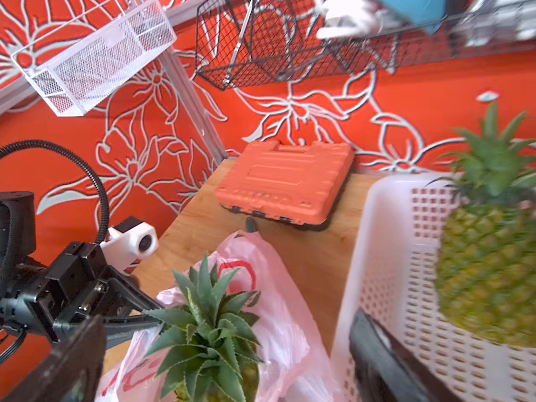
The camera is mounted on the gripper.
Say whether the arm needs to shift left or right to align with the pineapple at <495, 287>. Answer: right
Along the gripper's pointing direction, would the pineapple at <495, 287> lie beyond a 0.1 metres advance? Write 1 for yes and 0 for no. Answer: 1
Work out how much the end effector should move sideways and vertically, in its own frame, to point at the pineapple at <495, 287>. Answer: right by 0.272 metres / down by 0.145 metres
